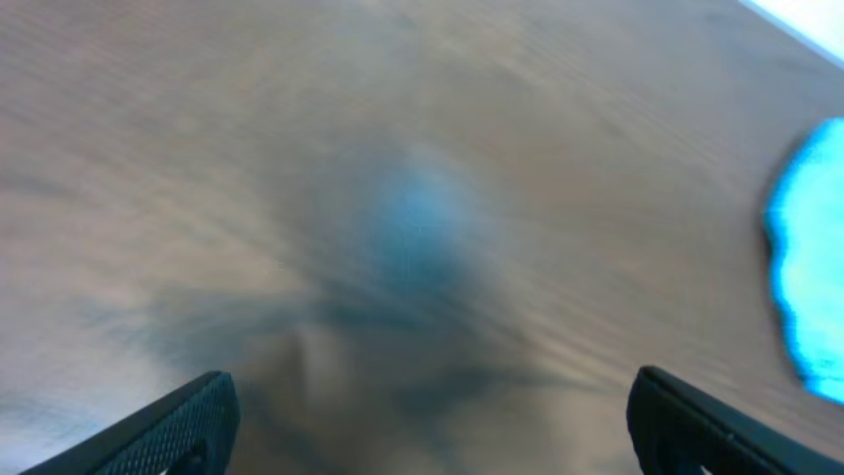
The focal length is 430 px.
Operator: What distance separates the fuzzy blue cloth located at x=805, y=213 from the camera in meters? Use a full sentence.
Robot: The fuzzy blue cloth has a depth from the camera of 0.356 m.
Operator: For alignment with the fuzzy blue cloth, would you move the gripper left or right? Use a full sentence.
Robot: The fuzzy blue cloth is positioned to the gripper's right.
